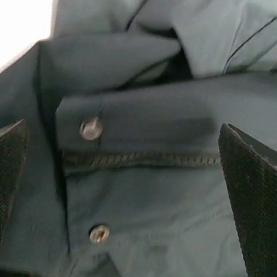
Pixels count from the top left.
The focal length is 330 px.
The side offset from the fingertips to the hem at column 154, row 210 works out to 1.6 cm to the right.
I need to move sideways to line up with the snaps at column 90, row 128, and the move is 1.4 cm to the left.
